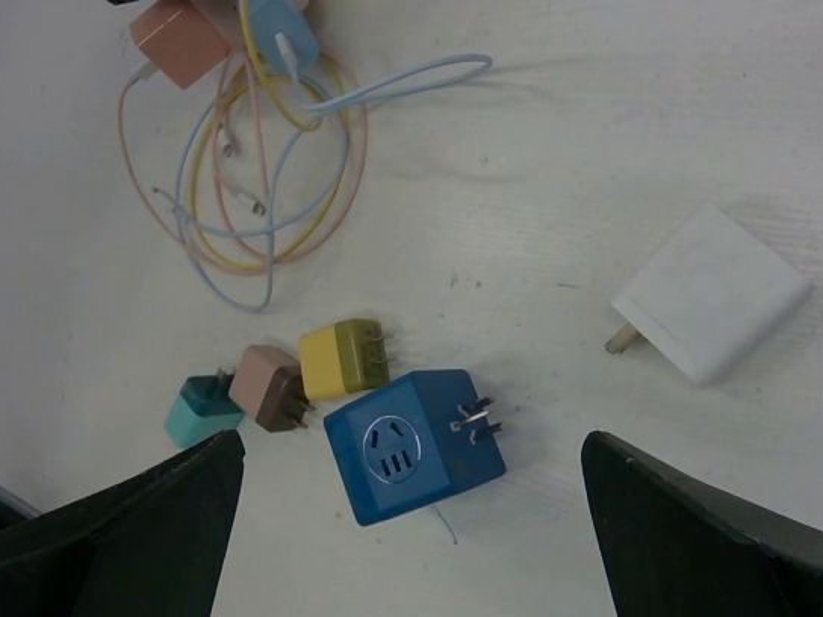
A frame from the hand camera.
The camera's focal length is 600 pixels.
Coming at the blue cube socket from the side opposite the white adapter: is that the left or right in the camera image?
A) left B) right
A)
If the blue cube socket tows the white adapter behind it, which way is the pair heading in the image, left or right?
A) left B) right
A)
